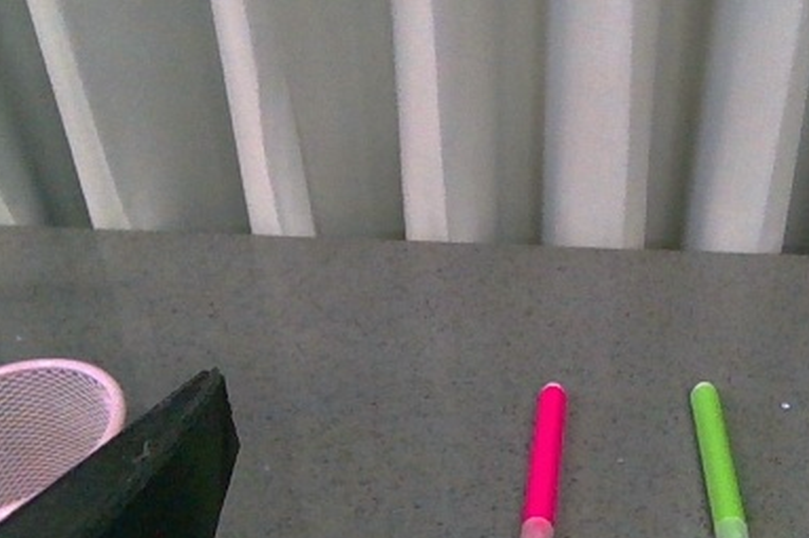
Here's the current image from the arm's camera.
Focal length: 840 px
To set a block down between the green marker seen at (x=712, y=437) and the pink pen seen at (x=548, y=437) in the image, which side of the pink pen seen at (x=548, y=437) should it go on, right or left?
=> right
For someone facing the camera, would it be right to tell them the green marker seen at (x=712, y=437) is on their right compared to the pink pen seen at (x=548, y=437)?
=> no
